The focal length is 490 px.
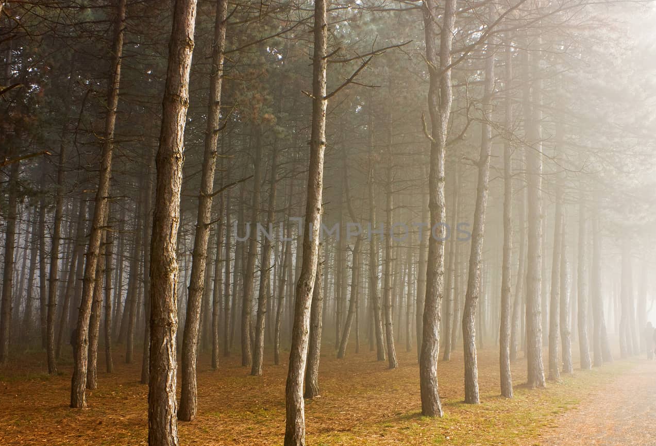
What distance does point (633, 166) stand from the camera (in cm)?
1907

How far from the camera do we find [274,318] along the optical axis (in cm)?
3050

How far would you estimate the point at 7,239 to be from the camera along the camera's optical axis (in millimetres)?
15256

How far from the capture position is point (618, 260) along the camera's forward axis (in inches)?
1361

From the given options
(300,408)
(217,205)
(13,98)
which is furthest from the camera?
(217,205)

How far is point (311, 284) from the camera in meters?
7.13

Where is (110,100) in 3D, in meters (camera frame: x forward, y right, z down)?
(9.91, -4.24, -2.40)

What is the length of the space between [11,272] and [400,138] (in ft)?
45.1

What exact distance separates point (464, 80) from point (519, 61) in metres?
1.92

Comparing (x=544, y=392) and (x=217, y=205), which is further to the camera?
(x=217, y=205)

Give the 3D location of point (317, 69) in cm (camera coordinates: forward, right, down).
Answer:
(782, -15, -241)

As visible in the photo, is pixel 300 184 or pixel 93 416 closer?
pixel 93 416

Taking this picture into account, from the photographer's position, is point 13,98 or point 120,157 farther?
point 120,157

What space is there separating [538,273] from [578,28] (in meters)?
6.32

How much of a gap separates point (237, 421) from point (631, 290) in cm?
2349

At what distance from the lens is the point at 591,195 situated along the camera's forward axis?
21.2 meters

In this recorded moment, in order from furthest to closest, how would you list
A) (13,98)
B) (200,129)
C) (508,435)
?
(200,129) → (13,98) → (508,435)

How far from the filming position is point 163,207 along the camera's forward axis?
5.38 meters

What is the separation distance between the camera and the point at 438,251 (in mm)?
9445

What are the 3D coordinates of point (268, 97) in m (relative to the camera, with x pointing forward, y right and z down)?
(13.71, -1.61, -3.44)

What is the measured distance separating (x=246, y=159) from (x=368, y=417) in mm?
13967

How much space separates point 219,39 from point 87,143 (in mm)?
3140

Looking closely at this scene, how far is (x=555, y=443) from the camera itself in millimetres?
7427
